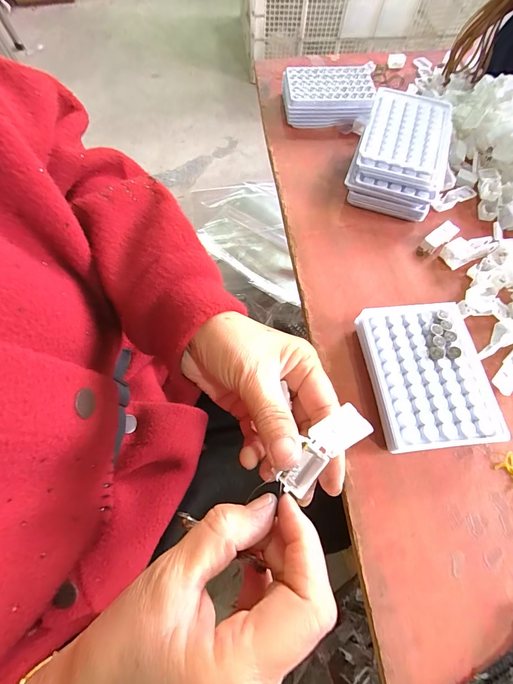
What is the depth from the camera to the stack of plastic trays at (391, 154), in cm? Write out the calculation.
Edges: (418, 95), (385, 215)
Real size across the line of sight ≈ 15.4 cm
Size in the image = sqrt((418 - 385)^2 + (215 - 95)^2) = 124 px
Focal length ≈ 320 px
Depth = focal length * real size / size in the image = 320 * 15.4 / 124 = 39.7 cm
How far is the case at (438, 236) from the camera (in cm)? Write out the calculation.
Edges: (417, 254), (456, 226)
Real size across the line of sight ≈ 5.6 cm
Size in the image = sqrt((456 - 417)^2 + (254 - 226)^2) = 48 px
Depth = focal length * real size / size in the image = 320 * 5.6 / 48 = 37.3 cm
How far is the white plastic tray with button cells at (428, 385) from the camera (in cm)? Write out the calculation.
Edges: (411, 305), (450, 447)
Real size across the line of sight ≈ 13.4 cm
Size in the image = sqrt((450 - 411)^2 + (447 - 305)^2) = 147 px
Depth = focal length * real size / size in the image = 320 * 13.4 / 147 = 29.2 cm
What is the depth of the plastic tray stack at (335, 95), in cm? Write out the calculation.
Edges: (282, 95), (375, 95)
Real size across the line of sight ≈ 13.6 cm
Size in the image = 375 - 282 = 93 px
Depth = focal length * real size / size in the image = 320 * 13.6 / 93 = 46.8 cm
